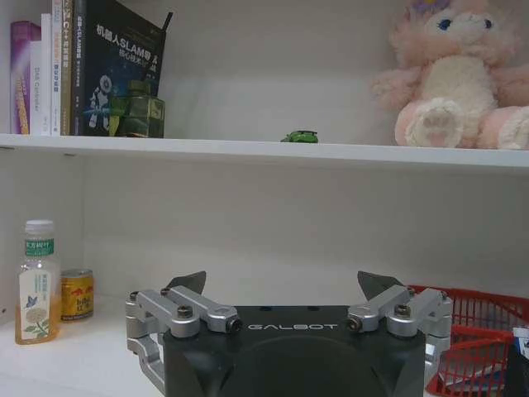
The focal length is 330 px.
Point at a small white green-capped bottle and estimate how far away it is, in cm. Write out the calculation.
Position in the image: (35, 281)
Edges: (38, 220), (38, 343)
Span in the image = 343 - 220 = 123 px
Physical span ≈ 20.5 cm
Depth = focal length · physical span / span in the image = 330 · 20.5 / 123 = 55.0 cm
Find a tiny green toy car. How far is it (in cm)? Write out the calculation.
Position in the image: (299, 136)
Edges: (286, 135), (318, 137)
Span in the image = √((318 - 286)² + (137 - 135)²) = 32 px
Physical span ≈ 4.6 cm
Depth = focal length · physical span / span in the image = 330 · 4.6 / 32 = 47.4 cm
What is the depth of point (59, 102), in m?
0.55
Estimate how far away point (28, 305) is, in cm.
52.7
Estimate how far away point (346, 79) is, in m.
0.62
